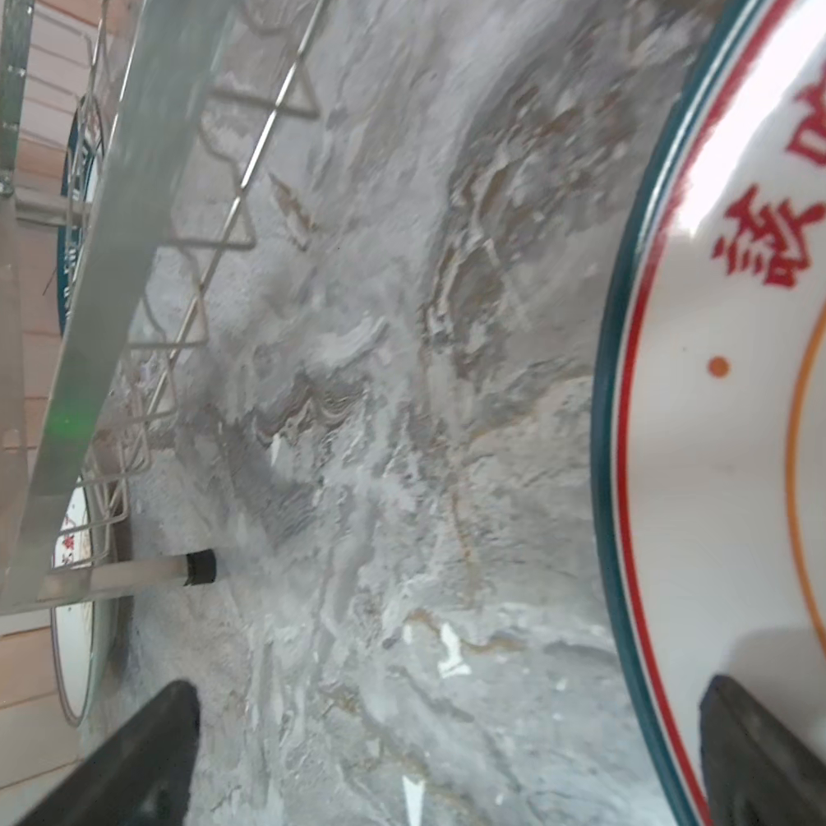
Question: What is the lateral distance, with direction, from the gripper tips to the dish rack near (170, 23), in centimetres?
Answer: Left by 4.3 centimeters

Question: From the camera's perspective on the wrist, up or down to point at the dish rack?
Answer: Up

Question: Moving forward 1.9 centimeters along where it's aimed, does the hand stay short of the dish rack? (yes/no)
Answer: Yes

